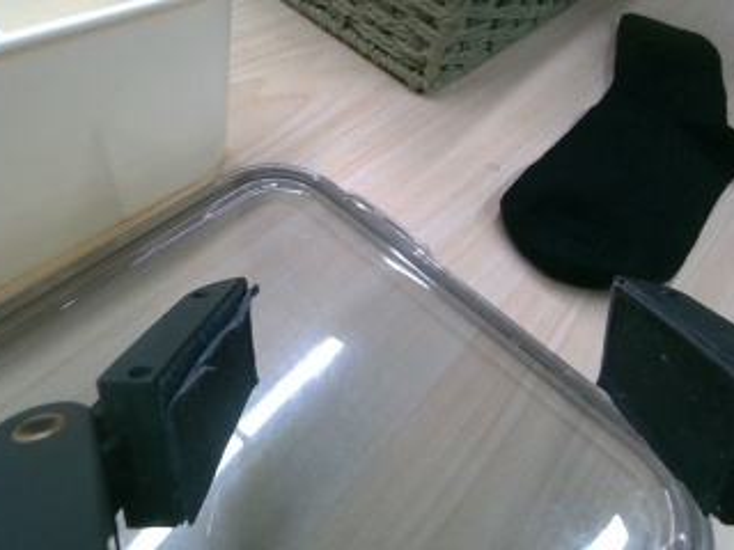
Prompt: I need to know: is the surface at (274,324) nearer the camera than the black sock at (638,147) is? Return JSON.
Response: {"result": true}

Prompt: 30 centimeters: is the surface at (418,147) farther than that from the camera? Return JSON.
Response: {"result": false}

